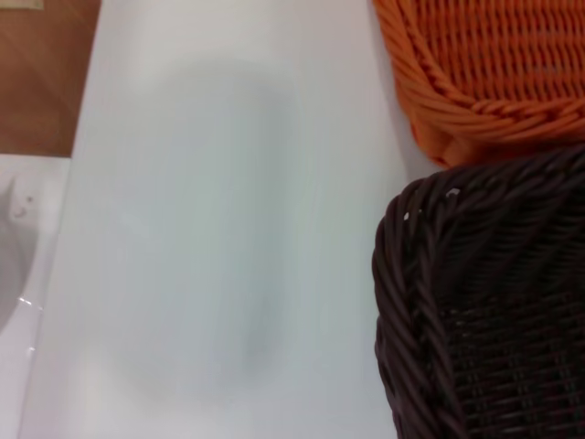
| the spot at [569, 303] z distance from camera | 0.27 m |
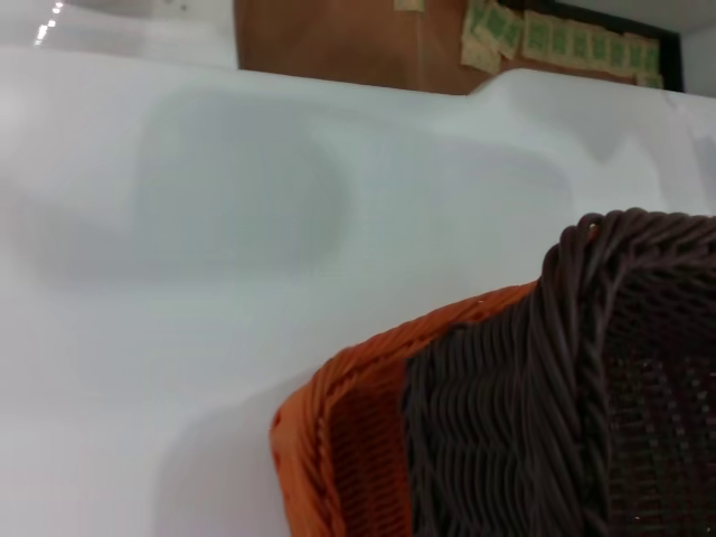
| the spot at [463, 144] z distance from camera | 0.44 m |
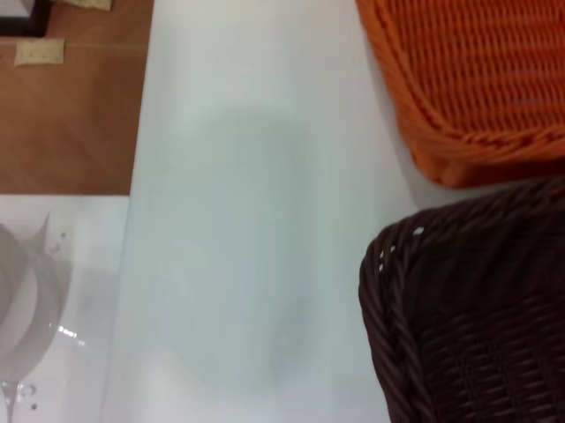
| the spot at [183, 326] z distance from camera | 0.30 m |
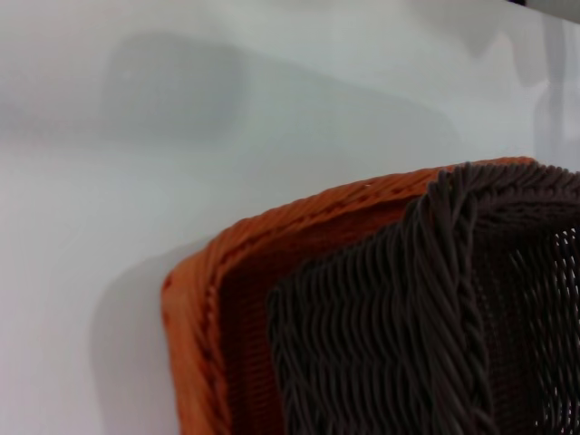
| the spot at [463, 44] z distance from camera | 0.46 m |
